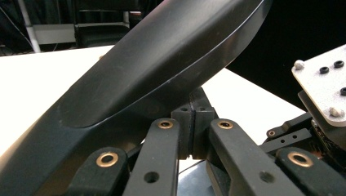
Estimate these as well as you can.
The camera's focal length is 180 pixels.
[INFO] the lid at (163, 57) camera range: 76 millimeters.
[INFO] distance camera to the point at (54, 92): 301 millimeters.
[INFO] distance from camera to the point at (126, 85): 77 millimeters.
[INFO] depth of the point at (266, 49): 983 millimeters.
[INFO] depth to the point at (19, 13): 1512 millimeters.
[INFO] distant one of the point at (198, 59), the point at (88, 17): The point at (88, 17).
